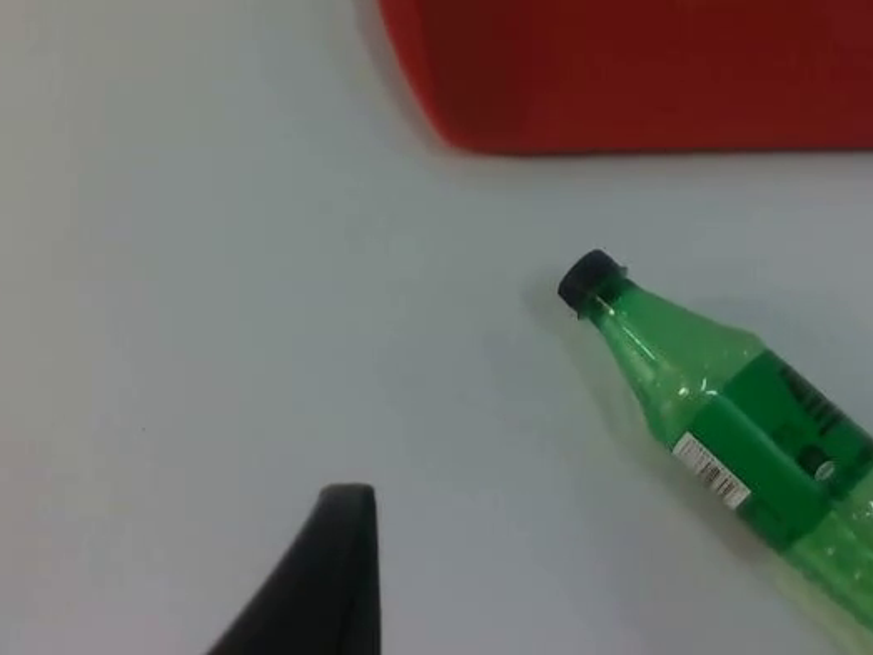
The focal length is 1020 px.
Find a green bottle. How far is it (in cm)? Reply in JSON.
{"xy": [790, 463], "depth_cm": 38.9}
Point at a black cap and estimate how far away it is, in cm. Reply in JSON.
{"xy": [593, 269], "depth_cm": 45.5}
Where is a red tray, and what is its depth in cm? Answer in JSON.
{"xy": [575, 7], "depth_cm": 60.1}
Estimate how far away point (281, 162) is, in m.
0.52
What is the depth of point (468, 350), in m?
0.47
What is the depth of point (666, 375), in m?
0.42
